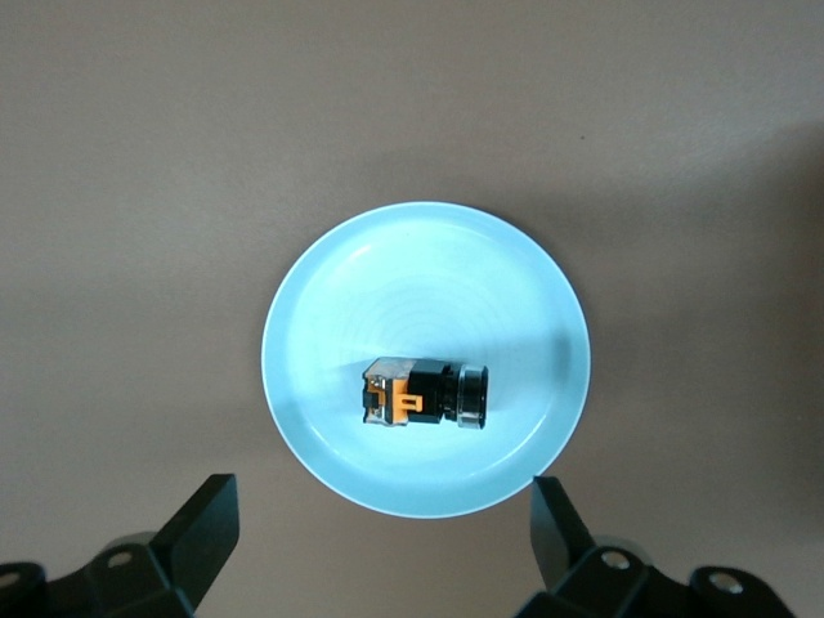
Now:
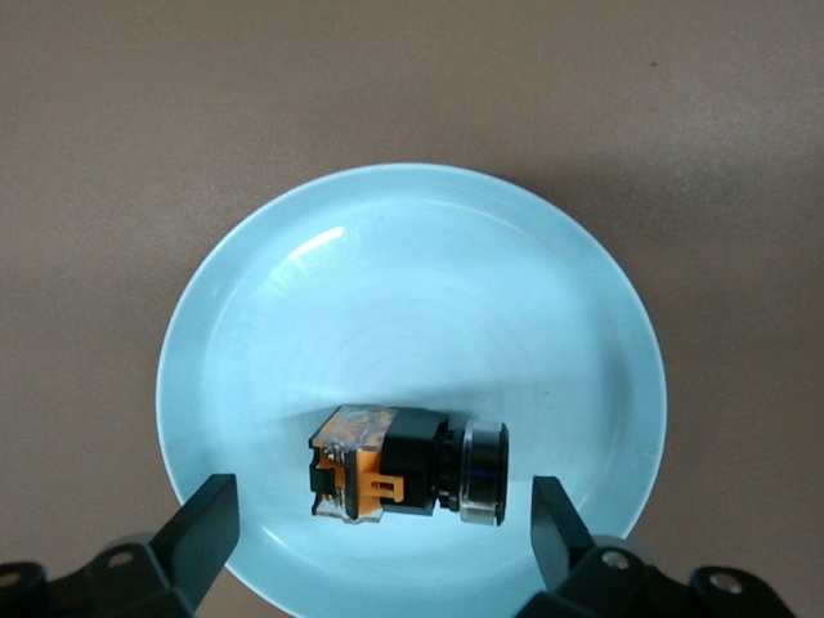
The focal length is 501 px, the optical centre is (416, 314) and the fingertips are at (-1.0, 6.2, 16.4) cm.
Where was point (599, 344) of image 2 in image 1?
[549, 318]
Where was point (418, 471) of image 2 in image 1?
[431, 393]
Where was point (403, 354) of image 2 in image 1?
[420, 323]
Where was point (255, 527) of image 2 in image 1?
[320, 441]
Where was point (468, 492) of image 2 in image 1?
[462, 407]
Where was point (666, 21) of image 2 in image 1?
[589, 111]
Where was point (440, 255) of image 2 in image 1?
[445, 259]
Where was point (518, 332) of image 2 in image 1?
[496, 309]
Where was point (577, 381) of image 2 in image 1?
[535, 340]
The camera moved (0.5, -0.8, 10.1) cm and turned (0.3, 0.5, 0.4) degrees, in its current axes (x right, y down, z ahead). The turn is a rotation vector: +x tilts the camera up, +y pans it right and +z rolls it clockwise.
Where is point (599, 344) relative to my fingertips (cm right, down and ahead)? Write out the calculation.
In image 1: (549, 318)
Lens distortion: small
With the camera's turn undone = (549, 318) rotated by (-0.3, -0.5, -0.4) degrees = (544, 320)
Parallax in x = 544 - 599 = -55 px
Pixels from centre = 544 - 416 = 128 px
Depth = (focal length * move right - pixels from centre * move ahead) / parallax = (501 * 0.5 - 128 * 10.1) / (-55) = (250.5 - 1292.8) / (-55) = -1042.3 / (-55) = 19.0 cm
Right of the camera = (x - centre x) * depth / focal length = (599 - 416) * 19.0 / 501 = 6.9 cm
Down from the camera = (y - centre y) * depth / focal length = (344 - 314) * 19.0 / 501 = 1.1 cm
From the fingertips = (right, down, depth) - fingertips = (6.9, 1.1, 19.0) - (-1.0, 6.2, 16.4) = (7.9, -5.1, 2.6) cm
Between the fingers? no
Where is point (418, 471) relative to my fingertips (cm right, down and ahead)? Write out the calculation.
In image 1: (431, 393)
Lens distortion: small
With the camera's turn undone = (431, 393) rotated by (-0.3, -0.5, -0.4) degrees = (427, 396)
Parallax in y = 396 - 471 = -75 px
Pixels from centre = 396 - 314 = 82 px
Depth = (focal length * move down - pixels from centre * move ahead) / parallax = (501 * (-0.8) - 82 * 10.1) / (-75) = (-400.8 - 828.2) / (-75) = -1229 / (-75) = 16.4 cm
Right of the camera = (x - centre x) * depth / focal length = (418 - 416) * 16.4 / 501 = 0.1 cm
Down from the camera = (y - centre y) * depth / focal length = (471 - 314) * 16.4 / 501 = 5.1 cm
From the fingertips = (right, down, depth) - fingertips = (0.1, 5.1, 16.4) - (-1.0, 6.2, 16.4) = (1.1, -1.1, 0.0) cm
Between the fingers? maybe
